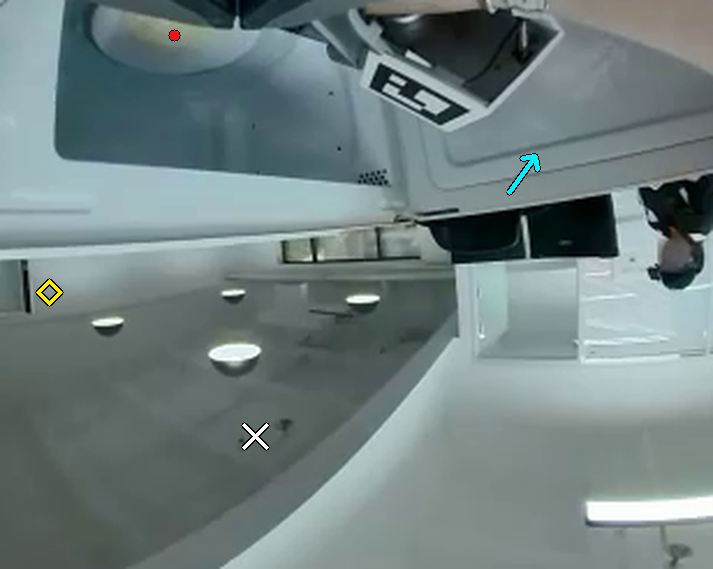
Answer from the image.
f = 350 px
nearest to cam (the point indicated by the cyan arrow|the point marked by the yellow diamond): The point indicated by the cyan arrow
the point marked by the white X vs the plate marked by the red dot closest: The plate marked by the red dot
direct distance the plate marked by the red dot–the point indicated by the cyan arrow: 328 millimetres
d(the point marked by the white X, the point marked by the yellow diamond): 4339 millimetres
